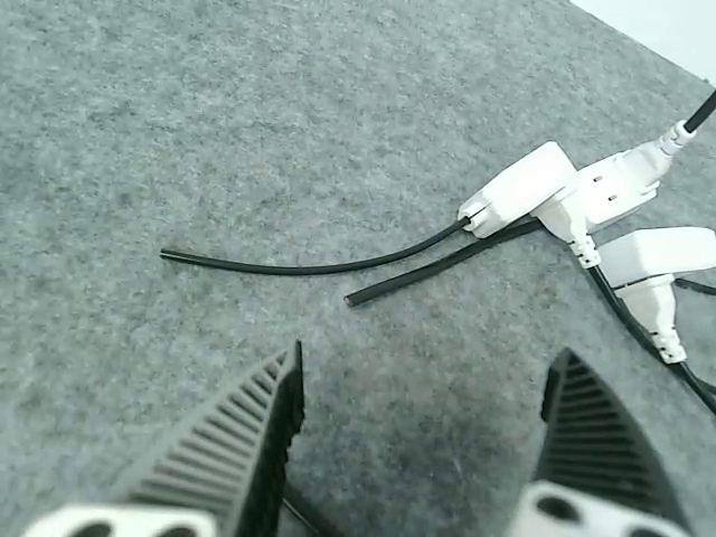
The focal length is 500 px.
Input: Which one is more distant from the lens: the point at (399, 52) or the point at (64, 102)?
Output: Probably the point at (399, 52).
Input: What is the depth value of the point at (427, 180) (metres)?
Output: The camera is 0.246 m from the point at (427, 180).
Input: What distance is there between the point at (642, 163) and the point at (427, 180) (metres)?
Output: 0.106 m or so.
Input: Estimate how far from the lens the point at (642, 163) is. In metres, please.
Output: The point at (642, 163) sits about 0.248 m away.
